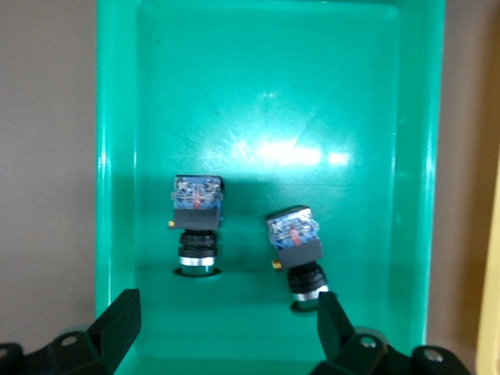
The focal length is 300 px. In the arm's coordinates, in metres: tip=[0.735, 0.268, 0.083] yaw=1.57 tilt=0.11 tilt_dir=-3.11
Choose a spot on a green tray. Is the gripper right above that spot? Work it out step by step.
Green tray: at (305, 101)
Where the gripper would land: (238, 260)
Gap right in the image ≈ 0.056 m
Gap up in the image ≈ 0.129 m
Image right, in the arm's axes = (cos(yaw), sin(yaw)) = (cos(1.57), sin(1.57)) = (0.001, 1.000)
Image up, in the arm's axes = (-sin(yaw), cos(yaw)) = (-1.000, 0.001)
Move = gap right × image right + gap up × image up = 0.056 × (0.001, 1.000) + 0.129 × (-1.000, 0.001) = (-0.129, 0.056) m
Goal = tip + move = (0.735, 0.268) + (-0.129, 0.056) = (0.606, 0.324) m
Length of the move = √((-0.129)² + 0.056²) = 0.141 m
Lined up (within 0.02 m)? 0.141 ≥ 0.02, so no
